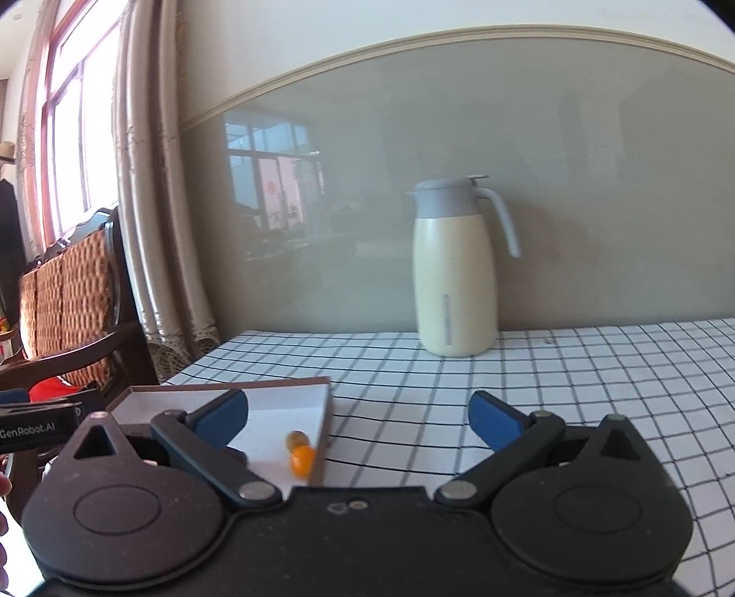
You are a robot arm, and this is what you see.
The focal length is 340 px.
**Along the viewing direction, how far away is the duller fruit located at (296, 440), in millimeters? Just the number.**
331

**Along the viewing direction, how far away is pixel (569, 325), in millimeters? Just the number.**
540

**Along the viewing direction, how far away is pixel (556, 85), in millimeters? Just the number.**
420

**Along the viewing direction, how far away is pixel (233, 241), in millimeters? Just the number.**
740

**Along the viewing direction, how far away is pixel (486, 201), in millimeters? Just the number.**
497

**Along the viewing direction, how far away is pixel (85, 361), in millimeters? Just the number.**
606

